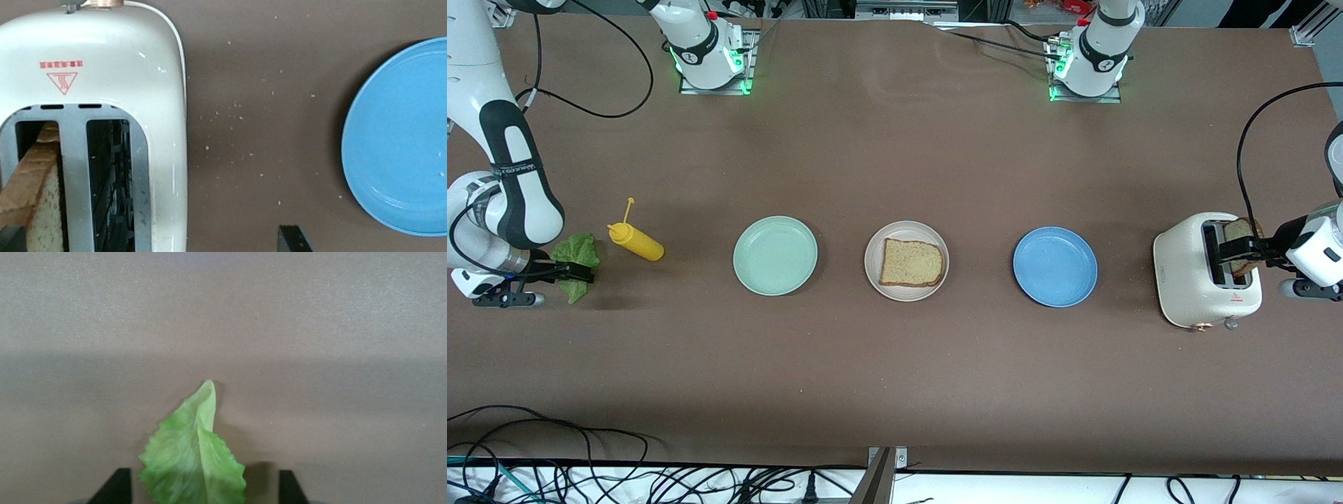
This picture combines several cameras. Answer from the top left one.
the white toaster at pixel (84, 157) left or right of hand = left
hand-cam up/down offset from the gripper's centerline to the white toaster at pixel (84, 157) = up 0.5 centimeters
